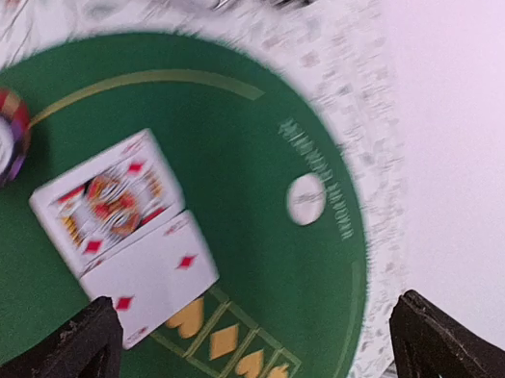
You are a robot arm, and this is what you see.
> How far should I advance the hand so its fingertips are level with the card at pixel (166, 270)? Roughly is fine.
Around 75 mm
> how far left or right do the fingers have to go to be in line with the card at pixel (166, 270)
Roughly is fine.
53 mm left
